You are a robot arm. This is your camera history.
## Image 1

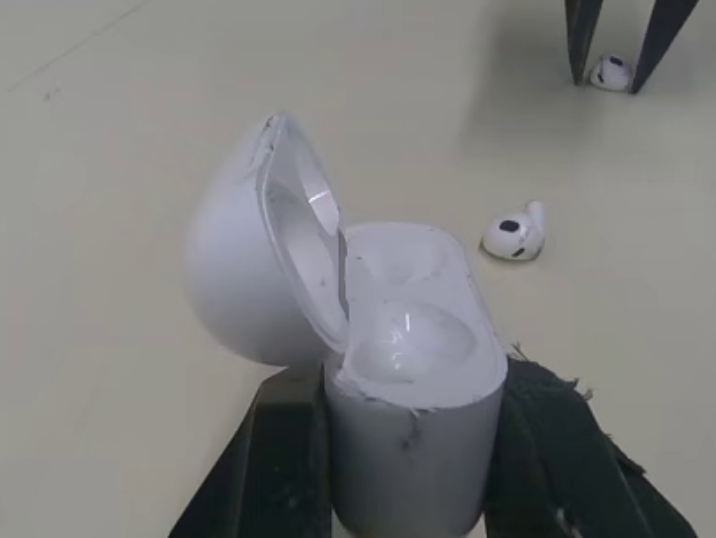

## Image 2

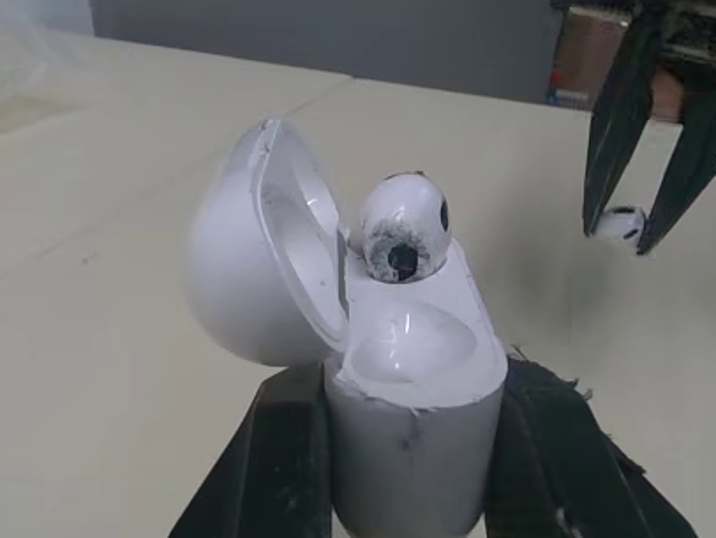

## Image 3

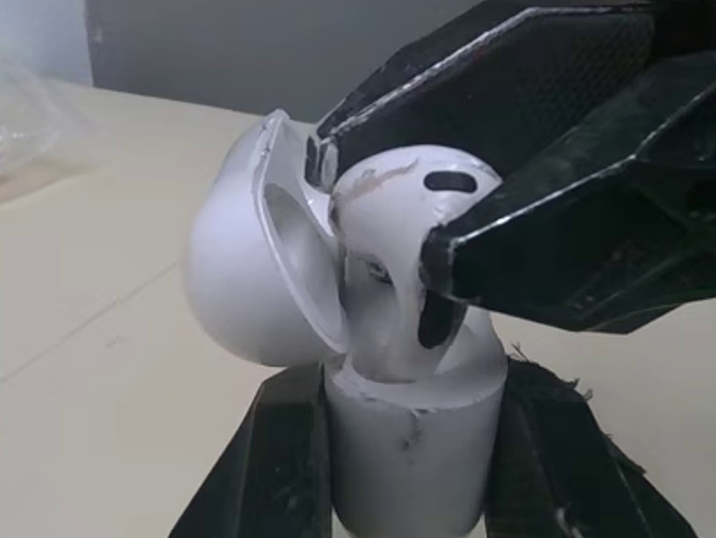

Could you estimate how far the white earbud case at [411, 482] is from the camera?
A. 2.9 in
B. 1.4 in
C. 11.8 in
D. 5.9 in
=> A
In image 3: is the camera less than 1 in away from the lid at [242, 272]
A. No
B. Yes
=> A
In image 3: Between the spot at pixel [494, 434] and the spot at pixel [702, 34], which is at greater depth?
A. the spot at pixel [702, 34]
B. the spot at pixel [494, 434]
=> A
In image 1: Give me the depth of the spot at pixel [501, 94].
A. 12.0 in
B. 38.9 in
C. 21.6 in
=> A
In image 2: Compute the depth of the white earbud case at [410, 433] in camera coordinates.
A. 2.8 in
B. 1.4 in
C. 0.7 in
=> A
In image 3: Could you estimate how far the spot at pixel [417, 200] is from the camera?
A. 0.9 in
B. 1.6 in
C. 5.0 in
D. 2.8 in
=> D
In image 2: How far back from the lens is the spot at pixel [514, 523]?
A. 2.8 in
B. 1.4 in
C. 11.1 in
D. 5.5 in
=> A
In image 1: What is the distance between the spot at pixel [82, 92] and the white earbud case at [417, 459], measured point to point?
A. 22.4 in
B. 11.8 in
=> B
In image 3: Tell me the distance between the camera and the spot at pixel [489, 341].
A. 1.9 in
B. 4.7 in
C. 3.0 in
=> C
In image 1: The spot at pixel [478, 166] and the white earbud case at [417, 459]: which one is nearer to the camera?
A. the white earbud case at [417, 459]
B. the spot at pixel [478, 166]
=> A
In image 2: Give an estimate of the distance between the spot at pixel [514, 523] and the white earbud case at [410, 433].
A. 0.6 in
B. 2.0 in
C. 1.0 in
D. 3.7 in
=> A
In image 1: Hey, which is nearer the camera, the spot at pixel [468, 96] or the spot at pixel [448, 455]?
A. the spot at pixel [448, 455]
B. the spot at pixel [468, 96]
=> A
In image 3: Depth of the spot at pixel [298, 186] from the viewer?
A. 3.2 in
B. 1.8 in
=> A
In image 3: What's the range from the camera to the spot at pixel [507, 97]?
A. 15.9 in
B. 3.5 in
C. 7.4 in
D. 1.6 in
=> B
